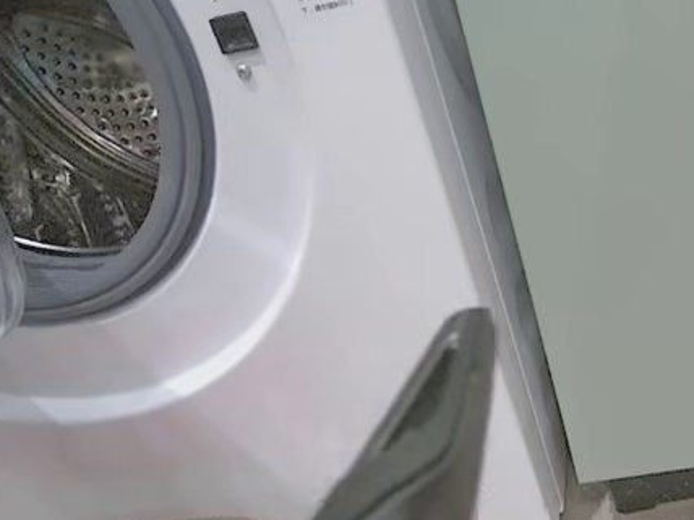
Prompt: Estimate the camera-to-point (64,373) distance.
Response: approx. 695 mm

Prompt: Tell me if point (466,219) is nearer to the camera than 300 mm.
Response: no

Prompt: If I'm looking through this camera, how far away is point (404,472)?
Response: approx. 89 mm

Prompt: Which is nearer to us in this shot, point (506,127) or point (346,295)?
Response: point (506,127)

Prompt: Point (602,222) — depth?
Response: approx. 511 mm

